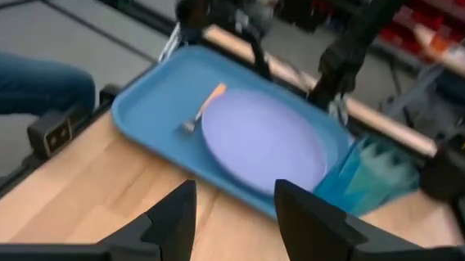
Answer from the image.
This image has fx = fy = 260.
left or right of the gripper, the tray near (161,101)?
left

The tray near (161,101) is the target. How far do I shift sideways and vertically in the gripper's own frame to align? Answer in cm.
10.2 cm to the left and 4.4 cm down

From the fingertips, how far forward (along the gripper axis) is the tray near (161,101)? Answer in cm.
about 40.6 cm

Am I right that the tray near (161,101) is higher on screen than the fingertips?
yes

